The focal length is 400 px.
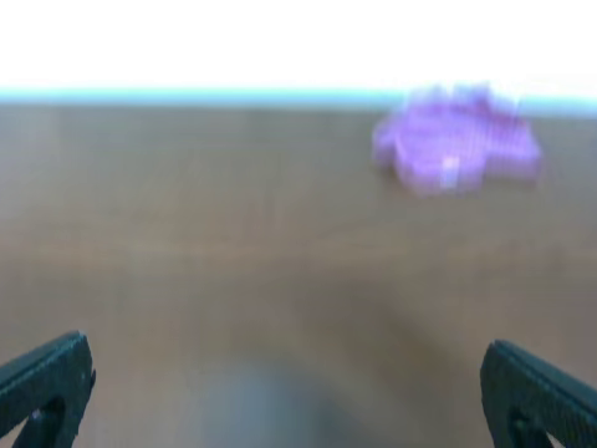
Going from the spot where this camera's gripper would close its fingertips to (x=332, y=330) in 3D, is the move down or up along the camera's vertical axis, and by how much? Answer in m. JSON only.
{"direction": "down", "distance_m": 0.045}

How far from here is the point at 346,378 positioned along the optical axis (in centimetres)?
27.2

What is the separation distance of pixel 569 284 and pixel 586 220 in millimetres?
113

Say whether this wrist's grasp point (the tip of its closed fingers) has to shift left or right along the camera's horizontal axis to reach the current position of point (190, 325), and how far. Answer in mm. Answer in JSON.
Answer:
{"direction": "left", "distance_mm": 76}

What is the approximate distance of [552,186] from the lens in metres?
0.477

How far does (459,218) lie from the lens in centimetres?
41.7

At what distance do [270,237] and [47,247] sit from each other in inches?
7.78

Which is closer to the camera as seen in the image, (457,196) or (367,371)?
(367,371)

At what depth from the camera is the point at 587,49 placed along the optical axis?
2.015 ft

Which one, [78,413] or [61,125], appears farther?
[61,125]

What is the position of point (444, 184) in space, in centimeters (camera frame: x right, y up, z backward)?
(16.5, 4.4, -46.2)

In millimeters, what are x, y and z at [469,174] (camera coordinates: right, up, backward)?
(199, 57, -477)

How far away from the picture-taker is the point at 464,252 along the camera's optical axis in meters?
0.378

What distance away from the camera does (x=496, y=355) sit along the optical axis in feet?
0.295

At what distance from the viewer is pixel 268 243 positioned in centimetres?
37.0

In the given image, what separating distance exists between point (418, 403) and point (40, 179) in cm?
42.4

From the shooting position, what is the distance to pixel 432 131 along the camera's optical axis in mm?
501

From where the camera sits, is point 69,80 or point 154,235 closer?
point 154,235

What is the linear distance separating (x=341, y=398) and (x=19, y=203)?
36.0 cm

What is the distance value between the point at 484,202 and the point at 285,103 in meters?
0.320

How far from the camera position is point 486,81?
2.071 feet

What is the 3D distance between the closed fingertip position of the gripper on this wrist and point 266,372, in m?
0.188

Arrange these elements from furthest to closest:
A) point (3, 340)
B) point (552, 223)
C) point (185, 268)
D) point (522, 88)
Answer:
point (522, 88)
point (552, 223)
point (185, 268)
point (3, 340)

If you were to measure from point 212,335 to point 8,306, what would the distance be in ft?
0.520

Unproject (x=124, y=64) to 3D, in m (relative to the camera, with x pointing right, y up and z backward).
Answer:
(-0.255, 0.235, -0.581)

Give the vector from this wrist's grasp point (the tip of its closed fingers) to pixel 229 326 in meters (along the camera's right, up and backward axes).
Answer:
(-0.047, -0.041, -0.202)

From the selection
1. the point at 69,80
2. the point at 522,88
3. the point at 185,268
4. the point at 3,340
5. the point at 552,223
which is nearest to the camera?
the point at 3,340
